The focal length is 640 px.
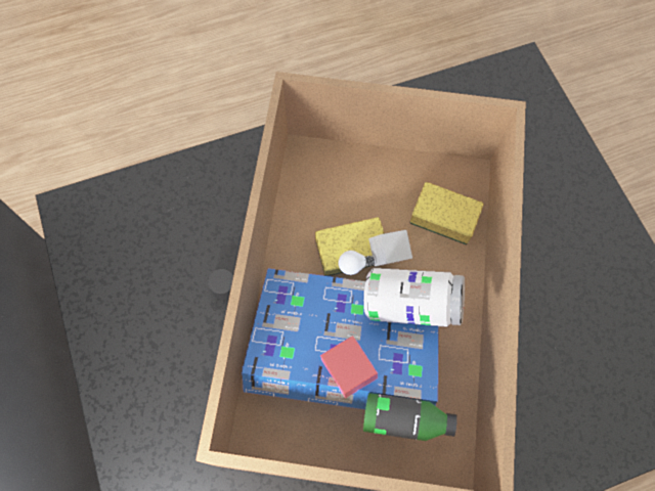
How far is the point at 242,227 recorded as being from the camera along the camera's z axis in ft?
3.637

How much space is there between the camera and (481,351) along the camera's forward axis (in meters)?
1.021

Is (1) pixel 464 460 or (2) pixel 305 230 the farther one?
(2) pixel 305 230

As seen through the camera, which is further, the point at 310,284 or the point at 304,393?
the point at 310,284

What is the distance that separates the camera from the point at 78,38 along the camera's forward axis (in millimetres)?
2192

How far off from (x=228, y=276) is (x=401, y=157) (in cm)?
38.3

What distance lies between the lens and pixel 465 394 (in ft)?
3.294

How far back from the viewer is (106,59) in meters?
2.160

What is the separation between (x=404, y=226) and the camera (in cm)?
110.8

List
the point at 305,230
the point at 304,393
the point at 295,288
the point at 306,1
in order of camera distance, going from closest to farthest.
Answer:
the point at 304,393 < the point at 295,288 < the point at 305,230 < the point at 306,1

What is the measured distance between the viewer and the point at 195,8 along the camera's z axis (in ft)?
7.356

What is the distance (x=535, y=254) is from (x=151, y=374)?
671mm

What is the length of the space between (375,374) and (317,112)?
0.469 m

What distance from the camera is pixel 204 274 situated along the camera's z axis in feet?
3.532

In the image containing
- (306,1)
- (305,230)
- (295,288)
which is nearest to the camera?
(295,288)

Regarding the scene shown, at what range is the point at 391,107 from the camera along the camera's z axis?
1.050 metres

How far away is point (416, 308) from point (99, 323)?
0.521 m

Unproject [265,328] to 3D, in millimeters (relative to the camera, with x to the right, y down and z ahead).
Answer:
(-92, 124, 948)

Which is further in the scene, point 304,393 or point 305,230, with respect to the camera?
point 305,230

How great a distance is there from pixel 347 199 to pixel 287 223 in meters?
0.115

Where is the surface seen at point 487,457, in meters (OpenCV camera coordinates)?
(0.224, 0.297, 0.891)

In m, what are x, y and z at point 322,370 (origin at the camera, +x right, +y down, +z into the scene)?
(-0.007, 0.179, 0.907)

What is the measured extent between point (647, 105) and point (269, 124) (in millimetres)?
1628
